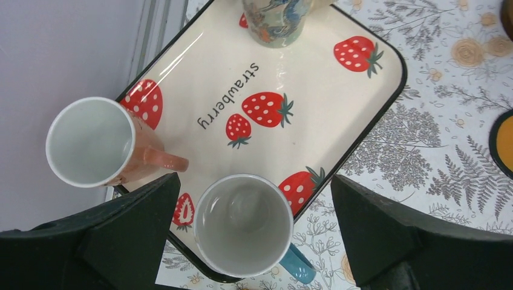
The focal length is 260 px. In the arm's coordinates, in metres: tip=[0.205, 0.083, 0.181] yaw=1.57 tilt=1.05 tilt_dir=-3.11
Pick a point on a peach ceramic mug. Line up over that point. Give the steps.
Peach ceramic mug: at (104, 147)
Going straight down, the gripper lands at: (259, 185)
Error right in the picture ≈ -0.182 m
Error up in the picture ≈ 0.045 m
Picture right, in the arm's axes = (cos(yaw), sin(yaw)) = (cos(1.57), sin(1.57)) = (0.001, 1.000)
Picture up, in the arm's axes = (-sin(yaw), cos(yaw)) = (-1.000, 0.001)
Move = error right * picture right + error up * picture up = -0.182 * (0.001, 1.000) + 0.045 * (-1.000, 0.001) = (-0.045, -0.182) m
Goal = tip + move = (0.205, 0.083) + (-0.045, -0.182) = (0.160, -0.099) m
Length of the move = sqrt((-0.045)^2 + (-0.182)^2) = 0.187 m
Already lined up (within 0.02 m)? 0.187 >= 0.02, so no
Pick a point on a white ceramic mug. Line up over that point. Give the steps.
White ceramic mug: at (242, 226)
Going straight down, the gripper lands at: (259, 185)
Error right in the picture ≈ -0.024 m
Error up in the picture ≈ -0.045 m
Picture right, in the arm's axes = (cos(yaw), sin(yaw)) = (cos(1.57), sin(1.57)) = (0.001, 1.000)
Picture up, in the arm's axes = (-sin(yaw), cos(yaw)) = (-1.000, 0.001)
Move = error right * picture right + error up * picture up = -0.024 * (0.001, 1.000) + (-0.045) * (-1.000, 0.001) = (0.045, -0.024) m
Goal = tip + move = (0.205, 0.083) + (0.045, -0.024) = (0.250, 0.059) m
Length of the move = sqrt(0.045^2 + (-0.024)^2) = 0.051 m
Already lined up (within 0.02 m)? 0.051 >= 0.02, so no
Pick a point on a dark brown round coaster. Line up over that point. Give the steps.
Dark brown round coaster: at (501, 133)
Going straight down, the gripper lands at: (259, 185)
Error right in the picture ≈ 0.292 m
Error up in the picture ≈ 0.066 m
Picture right, in the arm's axes = (cos(yaw), sin(yaw)) = (cos(1.57), sin(1.57)) = (0.001, 1.000)
Picture up, in the arm's axes = (-sin(yaw), cos(yaw)) = (-1.000, 0.001)
Move = error right * picture right + error up * picture up = 0.292 * (0.001, 1.000) + 0.066 * (-1.000, 0.001) = (-0.066, 0.292) m
Goal = tip + move = (0.205, 0.083) + (-0.066, 0.292) = (0.139, 0.375) m
Length of the move = sqrt((-0.066)^2 + 0.292^2) = 0.299 m
Already lined up (within 0.02 m)? 0.299 >= 0.02, so no
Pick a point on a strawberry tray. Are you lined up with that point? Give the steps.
Strawberry tray: at (253, 109)
Going straight down, the gripper lands at: (259, 185)
Error right in the picture ≈ -0.012 m
Error up in the picture ≈ 0.100 m
Picture right, in the arm's axes = (cos(yaw), sin(yaw)) = (cos(1.57), sin(1.57)) = (0.001, 1.000)
Picture up, in the arm's axes = (-sin(yaw), cos(yaw)) = (-1.000, 0.001)
Move = error right * picture right + error up * picture up = -0.012 * (0.001, 1.000) + 0.100 * (-1.000, 0.001) = (-0.100, -0.012) m
Goal = tip + move = (0.205, 0.083) + (-0.100, -0.012) = (0.105, 0.071) m
Length of the move = sqrt((-0.100)^2 + (-0.012)^2) = 0.101 m
Lined up (within 0.02 m)? 0.101 >= 0.02, so no
